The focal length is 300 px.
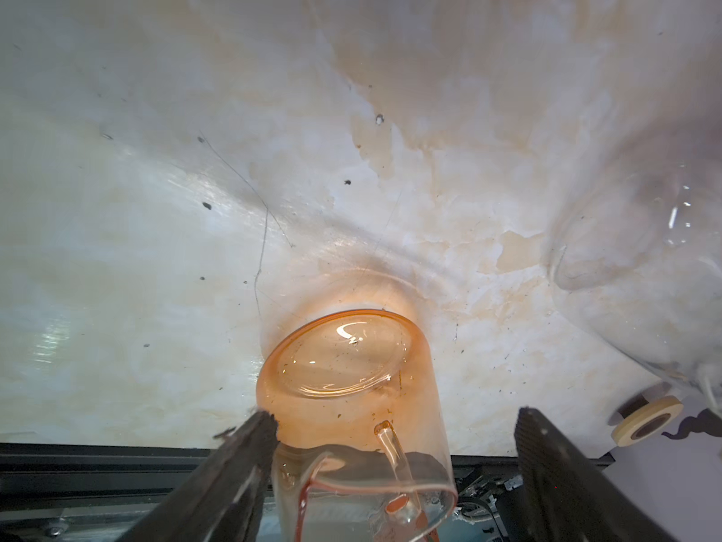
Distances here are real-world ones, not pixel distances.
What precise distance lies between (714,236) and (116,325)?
0.407 m

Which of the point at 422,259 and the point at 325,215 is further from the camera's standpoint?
the point at 422,259

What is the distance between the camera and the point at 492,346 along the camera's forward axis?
23.3 cm

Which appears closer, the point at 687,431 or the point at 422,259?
the point at 422,259

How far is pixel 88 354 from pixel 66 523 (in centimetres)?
15.2

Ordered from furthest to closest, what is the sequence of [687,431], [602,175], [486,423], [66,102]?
[687,431] → [486,423] → [602,175] → [66,102]

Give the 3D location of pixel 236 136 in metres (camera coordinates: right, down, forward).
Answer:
(-0.045, -0.047, 0.115)

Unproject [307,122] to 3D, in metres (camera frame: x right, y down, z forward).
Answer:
(-0.020, -0.053, 0.116)

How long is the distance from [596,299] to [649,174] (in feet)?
0.331

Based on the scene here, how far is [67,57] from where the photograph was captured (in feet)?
0.315

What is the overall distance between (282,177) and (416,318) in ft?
0.375

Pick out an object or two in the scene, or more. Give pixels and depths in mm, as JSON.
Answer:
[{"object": "orange pitcher", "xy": [353, 375], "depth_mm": 193}]

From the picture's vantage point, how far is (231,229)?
0.136m

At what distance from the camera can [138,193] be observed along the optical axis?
12.1 cm

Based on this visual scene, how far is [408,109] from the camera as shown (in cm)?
12.0

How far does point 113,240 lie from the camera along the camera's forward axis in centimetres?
13.0

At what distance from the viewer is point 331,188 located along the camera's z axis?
0.133 m

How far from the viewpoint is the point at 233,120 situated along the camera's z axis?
112 mm
